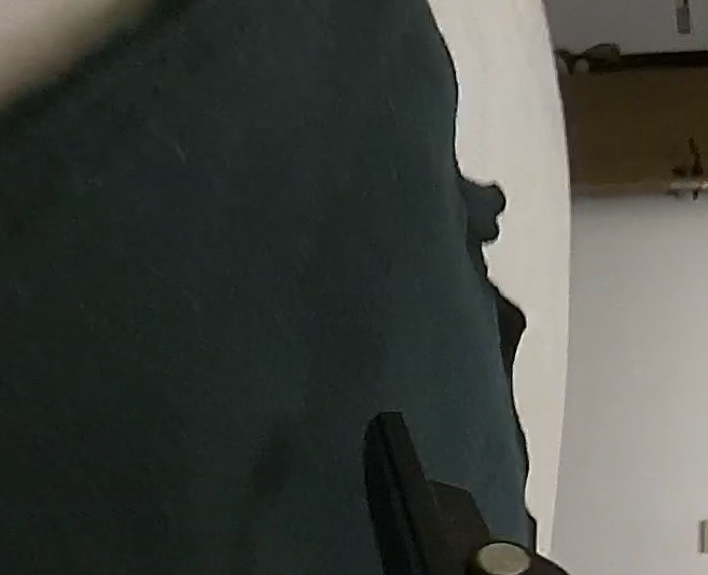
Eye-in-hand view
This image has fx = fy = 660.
what depth is the dark green folded cloth @ <105, 323> at
Answer: Around 10.2 cm.
Is point <695, 174> nearer to the camera than point <267, 374>, or the other way round?
Answer: Point <267, 374>.
Distance of point <115, 97> from the lens?
Answer: Around 10.3 cm.
How far is point <661, 31> to point <694, 146>?
Answer: Around 124.2 cm.
Check if point <188, 106> is closer to camera than point <602, 80>.
Answer: Yes.
Compare the depth of point <661, 31> and point <694, 146>. Which is farther?
Answer: Point <661, 31>.
